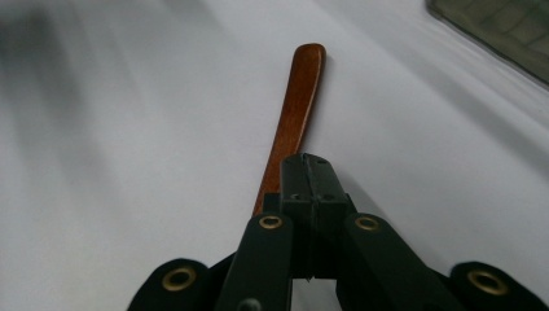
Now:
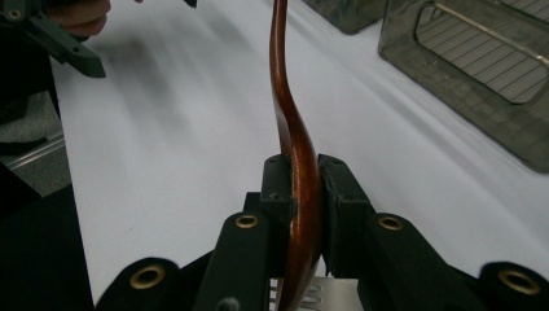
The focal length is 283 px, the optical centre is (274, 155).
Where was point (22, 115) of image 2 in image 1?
out of view
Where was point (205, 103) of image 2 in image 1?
[136, 120]
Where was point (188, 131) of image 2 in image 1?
[108, 176]
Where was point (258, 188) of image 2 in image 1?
hidden
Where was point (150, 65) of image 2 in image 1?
[58, 59]
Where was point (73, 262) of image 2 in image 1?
out of view
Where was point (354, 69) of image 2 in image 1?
[384, 40]
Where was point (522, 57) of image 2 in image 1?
out of view
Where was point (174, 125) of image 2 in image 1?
[86, 164]
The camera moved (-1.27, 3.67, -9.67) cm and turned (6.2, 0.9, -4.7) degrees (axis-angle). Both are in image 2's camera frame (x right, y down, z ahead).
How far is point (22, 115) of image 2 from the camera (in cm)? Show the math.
Same point in image 1: out of view, so can't triangulate
Estimated depth ≈ 107.6 cm
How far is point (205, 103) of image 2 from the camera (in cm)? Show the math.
Same point in image 1: (136, 120)
Lens distortion: small
Corrected for the turn = (136, 120) rotated by (-6.2, -0.9, 4.7) degrees = (134, 139)
Parallax in x = 134 - 205 = -71 px
Pixels from centre = 134 - 274 = -140 px
Depth = (focal length · move right - pixels from centre · move ahead) / parallax = (283 · (-1.27) - (-140) · (-9.67)) / (-71) = (-359.41 - 1353.8) / (-71) = -1713.21 / (-71) = 24.1 cm
